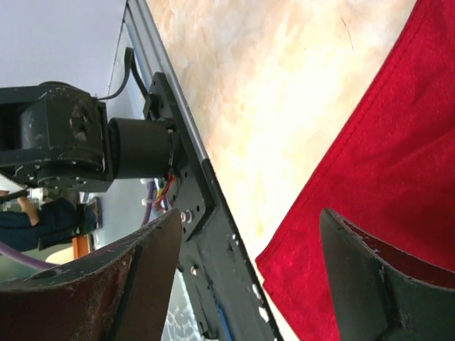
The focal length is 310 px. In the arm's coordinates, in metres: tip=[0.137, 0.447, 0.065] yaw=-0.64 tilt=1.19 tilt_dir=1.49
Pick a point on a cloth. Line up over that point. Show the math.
Cloth: at (437, 170)
Where the gripper would land: (320, 209)
Error right in the image ≈ 0.067 m
Error up in the image ≈ 0.021 m
Image right, in the arm's axes = (cos(yaw), sin(yaw)) = (cos(-0.64), sin(-0.64)) = (0.802, -0.597)
Image up, in the arm's axes = (-sin(yaw), cos(yaw)) = (0.597, 0.802)
Move = error right × image right + error up × image up = 0.067 × (0.802, -0.597) + 0.021 × (0.597, 0.802) = (0.066, -0.023) m
Goal = tip + move = (0.137, 0.447) + (0.066, -0.023) = (0.203, 0.424) m
Length of the move = √(0.066² + (-0.023)²) = 0.070 m
Lined up before the move (within 0.02 m)? 0.070 ≥ 0.02, so no
